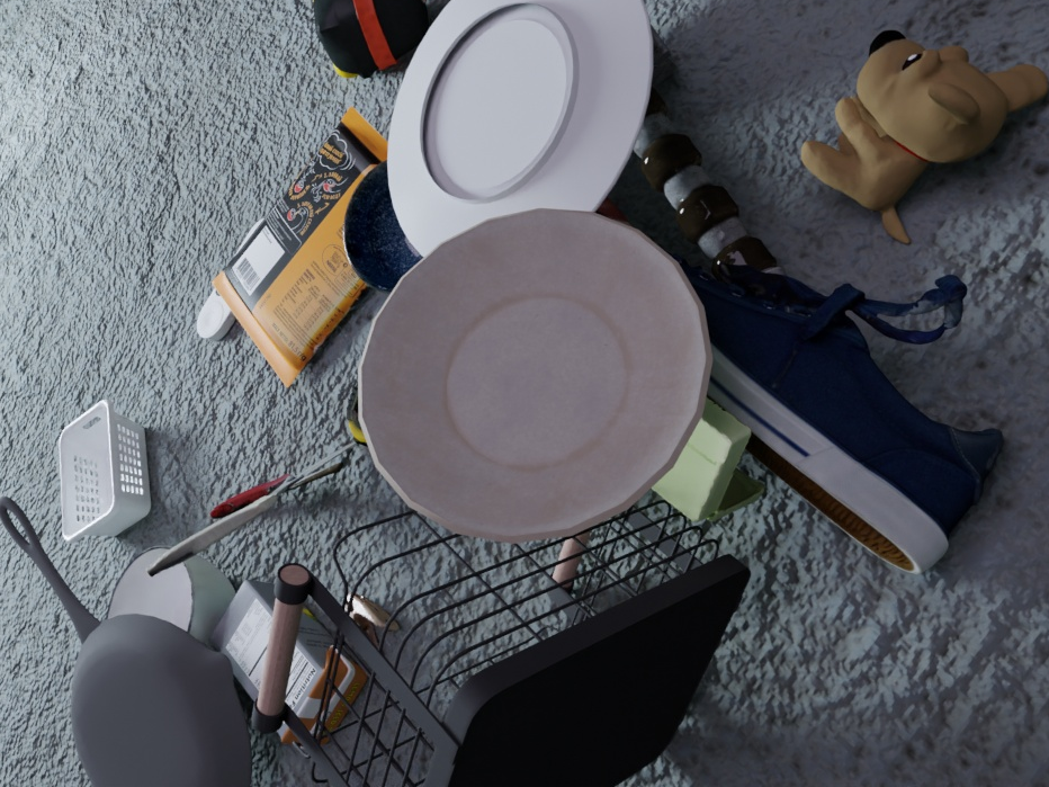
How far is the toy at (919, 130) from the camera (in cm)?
61.9
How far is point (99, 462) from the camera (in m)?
0.996
